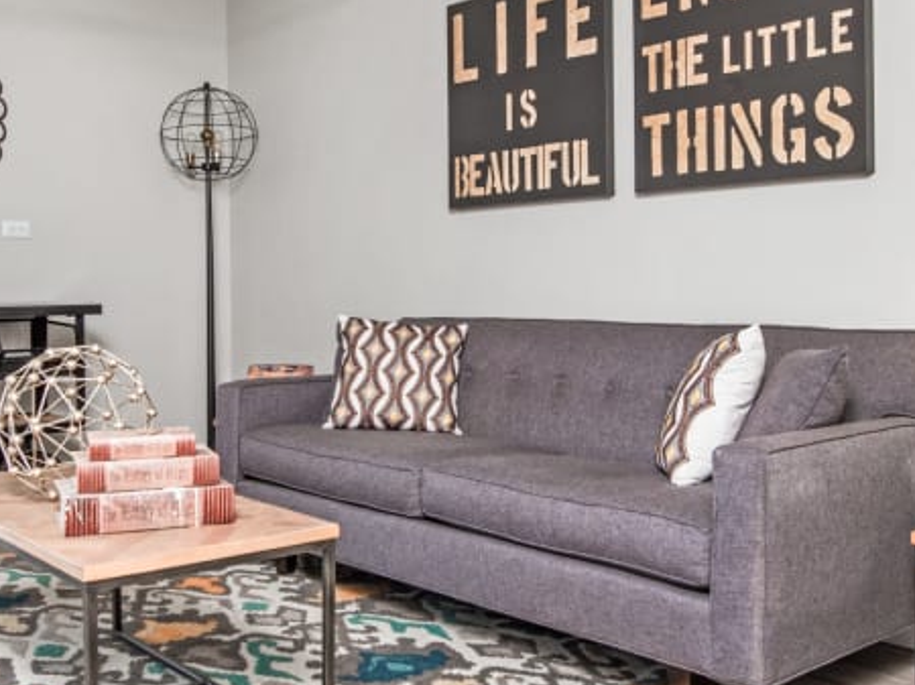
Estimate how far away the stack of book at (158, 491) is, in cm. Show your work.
Edge pixels: (58, 508), (235, 493)
True size ≈ 35.8 cm
Size in the image = √((235 − 58)² + (508 − 493)²) = 178 px
Focal length ≈ 1120 px
Depth = focal length × true size / size in the image = 1120 × 35.8 / 178 = 225.3 cm
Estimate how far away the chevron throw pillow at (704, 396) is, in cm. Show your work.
Edge pixels: (756, 325), (672, 485)
True size ≈ 45.2 cm
Size in the image = √((756 − 672)² + (485 − 325)²) = 181 px
Depth = focal length × true size / size in the image = 1120 × 45.2 / 181 = 279.7 cm
